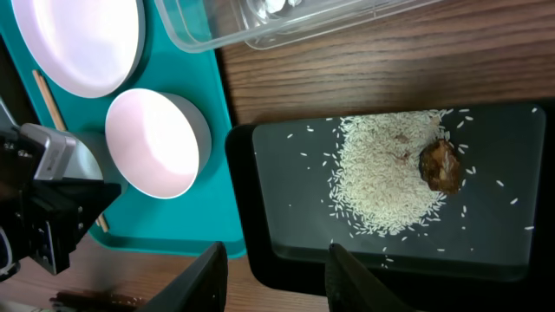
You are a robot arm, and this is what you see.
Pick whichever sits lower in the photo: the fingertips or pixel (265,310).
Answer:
pixel (265,310)
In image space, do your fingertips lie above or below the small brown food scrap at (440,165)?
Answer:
below
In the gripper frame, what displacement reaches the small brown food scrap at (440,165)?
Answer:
132 mm to the right, 30 mm down and 131 mm forward
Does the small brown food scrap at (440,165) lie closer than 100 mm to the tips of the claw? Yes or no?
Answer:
no
